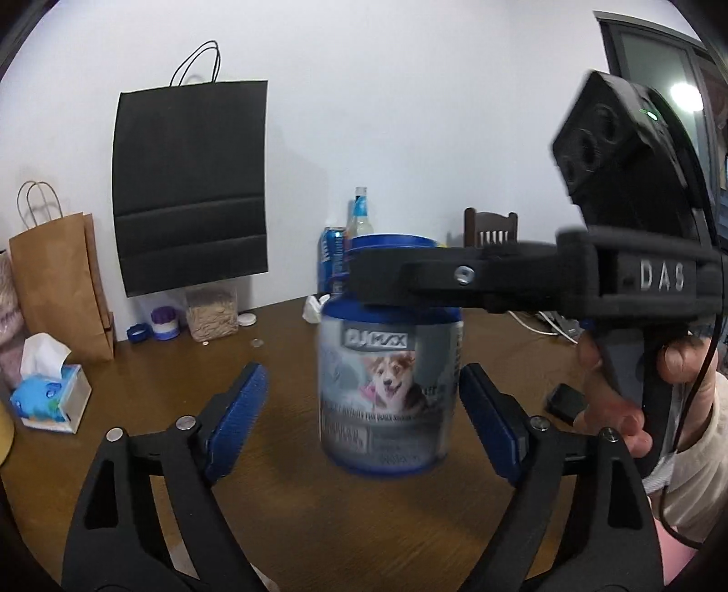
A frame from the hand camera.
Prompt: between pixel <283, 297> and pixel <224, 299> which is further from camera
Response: Pixel <283, 297>.

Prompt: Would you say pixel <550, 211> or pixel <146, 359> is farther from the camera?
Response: Pixel <550, 211>.

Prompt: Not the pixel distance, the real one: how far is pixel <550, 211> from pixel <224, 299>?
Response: 108.3 centimeters.

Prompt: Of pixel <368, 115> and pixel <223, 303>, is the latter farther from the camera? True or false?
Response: False.

